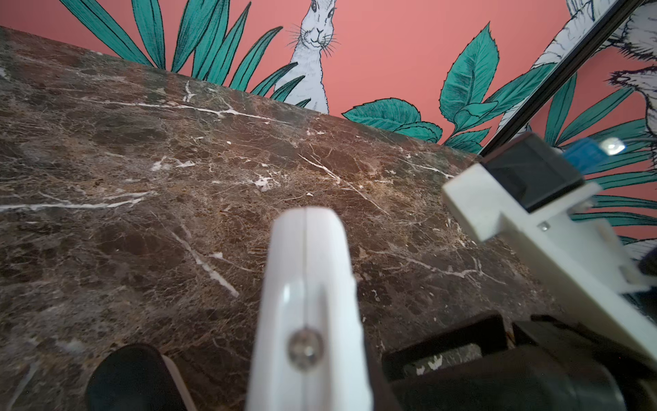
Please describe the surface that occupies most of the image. It is a dark brown, marble-patterned surface with white veins.
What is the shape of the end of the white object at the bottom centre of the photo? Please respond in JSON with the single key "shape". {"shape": "rounded"}
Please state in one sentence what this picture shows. The picture shows white and black device parts in front of a brown marbled surface, with a pink wall decorated with green leaves and white animals behind it.
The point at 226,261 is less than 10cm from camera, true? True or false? false
